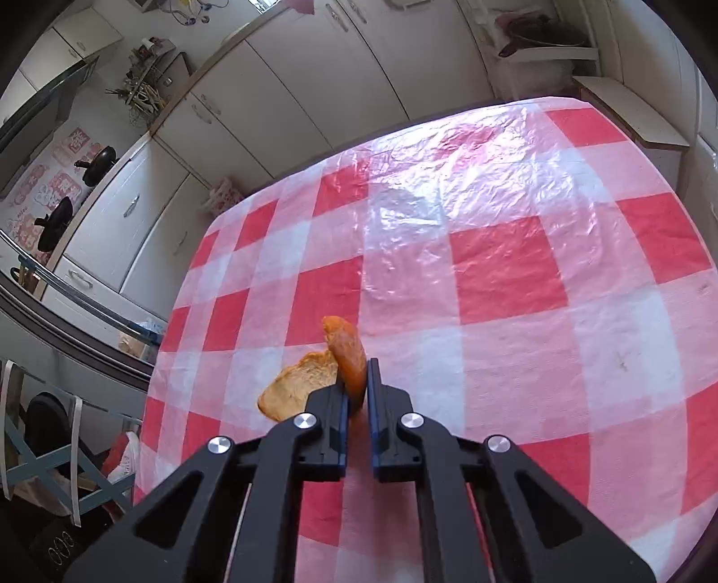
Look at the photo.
the orange peel near (348, 354) depth from viewpoint	10.3 cm
the spot at pixel (512, 205) camera range	13.4 cm
the spot at pixel (584, 327) distance to camera	8.9 cm
the spot at pixel (250, 388) or the spot at pixel (197, 389) farther away	the spot at pixel (197, 389)
